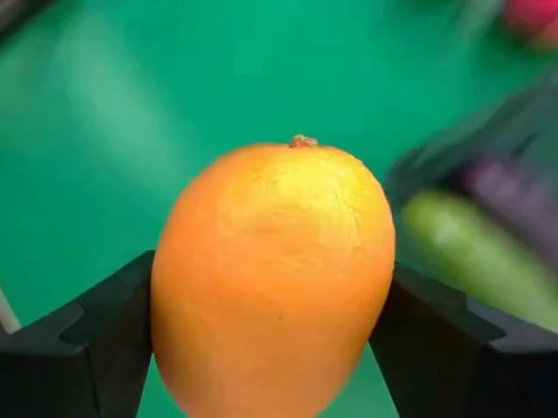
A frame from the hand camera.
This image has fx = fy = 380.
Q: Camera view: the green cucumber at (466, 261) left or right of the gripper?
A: It's right for the green cucumber at (466, 261).
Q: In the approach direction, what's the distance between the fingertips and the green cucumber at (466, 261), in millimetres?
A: 111 millimetres from the fingertips.
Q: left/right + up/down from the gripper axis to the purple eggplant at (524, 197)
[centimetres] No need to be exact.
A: It's 17 centimetres right and 2 centimetres down.
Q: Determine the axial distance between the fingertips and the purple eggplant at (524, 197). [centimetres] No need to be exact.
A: 13 centimetres.
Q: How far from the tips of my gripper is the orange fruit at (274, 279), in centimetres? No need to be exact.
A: 3 centimetres.
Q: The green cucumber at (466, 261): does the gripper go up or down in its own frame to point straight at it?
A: Move the gripper down.
